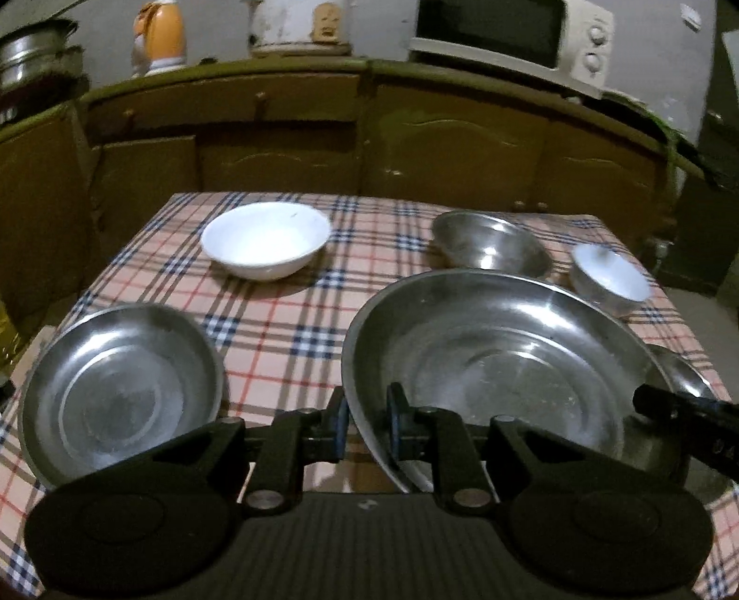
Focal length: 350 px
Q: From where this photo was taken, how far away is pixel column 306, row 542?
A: 0.046 m
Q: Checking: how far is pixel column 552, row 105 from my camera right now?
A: 0.563 m
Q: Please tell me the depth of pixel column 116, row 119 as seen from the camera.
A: 0.611 m
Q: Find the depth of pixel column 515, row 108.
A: 0.586 m
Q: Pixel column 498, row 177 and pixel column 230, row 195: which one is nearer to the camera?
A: Pixel column 230, row 195
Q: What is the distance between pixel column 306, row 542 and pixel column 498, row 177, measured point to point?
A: 0.759 m
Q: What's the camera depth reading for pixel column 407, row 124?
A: 0.637 m
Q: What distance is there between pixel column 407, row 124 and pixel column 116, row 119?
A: 0.705 m
